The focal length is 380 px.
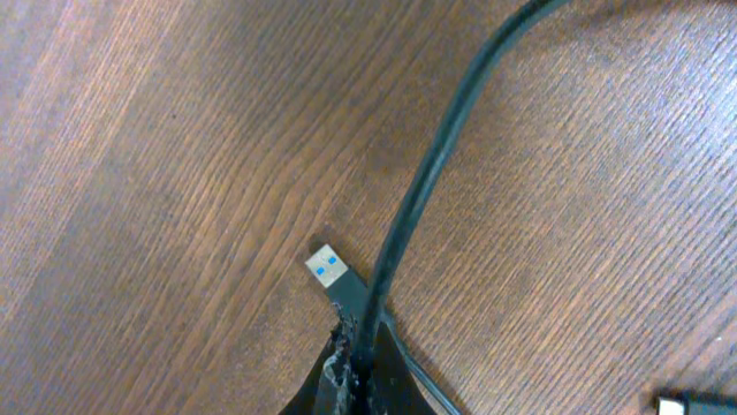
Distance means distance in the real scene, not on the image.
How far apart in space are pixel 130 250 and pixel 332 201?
0.330ft

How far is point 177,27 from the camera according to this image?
167mm

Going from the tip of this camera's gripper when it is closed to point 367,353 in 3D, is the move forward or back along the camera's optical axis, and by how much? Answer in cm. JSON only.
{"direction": "back", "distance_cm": 2.0}

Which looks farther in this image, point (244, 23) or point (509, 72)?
point (244, 23)

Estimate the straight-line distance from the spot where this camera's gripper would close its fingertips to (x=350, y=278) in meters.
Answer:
0.05

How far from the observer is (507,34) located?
0.13 m

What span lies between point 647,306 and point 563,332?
28 millimetres

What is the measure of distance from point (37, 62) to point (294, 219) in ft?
0.52

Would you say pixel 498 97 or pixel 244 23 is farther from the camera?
pixel 244 23

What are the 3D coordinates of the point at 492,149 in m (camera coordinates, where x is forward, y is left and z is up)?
(0.137, -0.045, 0.021)

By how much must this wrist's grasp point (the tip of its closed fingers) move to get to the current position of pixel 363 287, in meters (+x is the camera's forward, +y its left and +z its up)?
(0.050, 0.001, 0.003)

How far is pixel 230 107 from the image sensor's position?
6.33 inches

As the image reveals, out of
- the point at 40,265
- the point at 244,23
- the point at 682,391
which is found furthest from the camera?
the point at 40,265

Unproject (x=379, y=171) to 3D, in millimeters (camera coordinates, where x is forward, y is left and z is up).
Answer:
(146, -4, 14)

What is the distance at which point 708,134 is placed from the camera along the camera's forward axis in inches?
4.78

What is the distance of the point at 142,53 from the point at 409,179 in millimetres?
138

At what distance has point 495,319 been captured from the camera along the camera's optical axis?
0.445 ft

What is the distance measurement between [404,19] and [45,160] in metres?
0.19

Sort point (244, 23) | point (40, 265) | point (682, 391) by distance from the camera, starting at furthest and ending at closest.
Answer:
point (40, 265)
point (244, 23)
point (682, 391)

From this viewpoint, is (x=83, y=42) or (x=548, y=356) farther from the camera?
(x=83, y=42)

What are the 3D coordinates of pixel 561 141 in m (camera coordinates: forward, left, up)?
(0.131, -0.068, 0.024)

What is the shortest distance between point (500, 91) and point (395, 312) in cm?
9.1

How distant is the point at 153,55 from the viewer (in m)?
0.17

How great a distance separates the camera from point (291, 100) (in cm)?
15.4

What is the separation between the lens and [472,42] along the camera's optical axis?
139mm

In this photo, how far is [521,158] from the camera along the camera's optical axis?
0.13m

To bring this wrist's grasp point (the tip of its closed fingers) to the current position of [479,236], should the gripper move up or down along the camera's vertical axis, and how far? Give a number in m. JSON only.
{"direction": "up", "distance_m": 0.023}
